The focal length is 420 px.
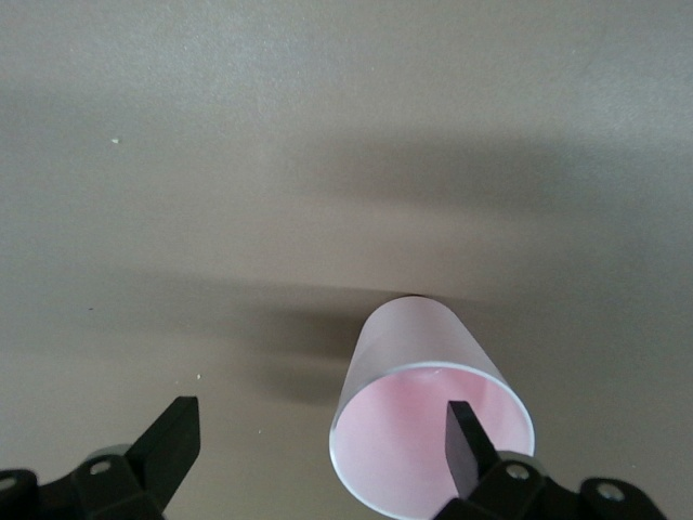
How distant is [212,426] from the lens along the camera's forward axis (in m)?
0.262

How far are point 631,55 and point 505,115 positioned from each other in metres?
0.058

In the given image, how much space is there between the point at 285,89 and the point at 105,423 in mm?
231

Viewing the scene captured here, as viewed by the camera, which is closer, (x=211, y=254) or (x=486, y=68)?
(x=486, y=68)

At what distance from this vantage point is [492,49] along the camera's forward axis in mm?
186

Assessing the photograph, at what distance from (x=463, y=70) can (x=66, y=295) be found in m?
0.241

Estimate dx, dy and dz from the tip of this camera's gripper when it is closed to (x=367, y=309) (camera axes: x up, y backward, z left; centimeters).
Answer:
(3.8, -6.7, -2.0)

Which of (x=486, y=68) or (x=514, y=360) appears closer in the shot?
(x=486, y=68)

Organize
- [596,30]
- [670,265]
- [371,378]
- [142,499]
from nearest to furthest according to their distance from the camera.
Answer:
[142,499] < [371,378] < [596,30] < [670,265]

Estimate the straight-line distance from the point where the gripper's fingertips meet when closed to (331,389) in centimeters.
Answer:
8.6

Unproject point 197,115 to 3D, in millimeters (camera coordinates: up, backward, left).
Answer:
(71, -200, 73)

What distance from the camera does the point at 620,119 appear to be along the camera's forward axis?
194 millimetres

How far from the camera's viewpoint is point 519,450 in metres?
0.166

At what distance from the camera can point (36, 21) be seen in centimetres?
18.9

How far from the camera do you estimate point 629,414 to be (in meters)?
0.248

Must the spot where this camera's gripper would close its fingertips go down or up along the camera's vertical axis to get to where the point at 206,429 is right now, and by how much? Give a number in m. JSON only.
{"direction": "down", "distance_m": 0.042}

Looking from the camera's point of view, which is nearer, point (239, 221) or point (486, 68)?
point (486, 68)

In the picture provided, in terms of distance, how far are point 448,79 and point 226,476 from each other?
27.1 centimetres

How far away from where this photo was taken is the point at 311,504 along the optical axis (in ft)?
0.919

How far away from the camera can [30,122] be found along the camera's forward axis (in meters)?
0.204

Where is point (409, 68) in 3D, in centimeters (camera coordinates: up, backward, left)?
(8.9, -19.0, -2.7)

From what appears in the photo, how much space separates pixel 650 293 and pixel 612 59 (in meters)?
0.121

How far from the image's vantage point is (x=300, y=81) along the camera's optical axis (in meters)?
0.193

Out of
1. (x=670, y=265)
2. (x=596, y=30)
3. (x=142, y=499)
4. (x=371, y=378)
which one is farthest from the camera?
(x=670, y=265)

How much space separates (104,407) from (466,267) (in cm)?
23.5

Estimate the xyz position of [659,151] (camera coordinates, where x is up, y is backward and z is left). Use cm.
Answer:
(5.4, -19.8, -14.7)

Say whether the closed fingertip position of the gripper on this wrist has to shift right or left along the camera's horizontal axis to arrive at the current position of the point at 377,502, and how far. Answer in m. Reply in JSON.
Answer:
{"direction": "right", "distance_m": 0.022}
